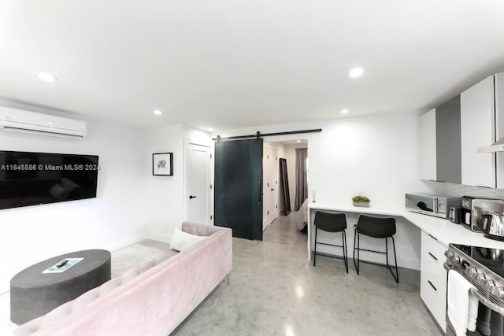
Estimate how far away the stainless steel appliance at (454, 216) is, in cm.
207.0
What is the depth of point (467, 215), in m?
1.984
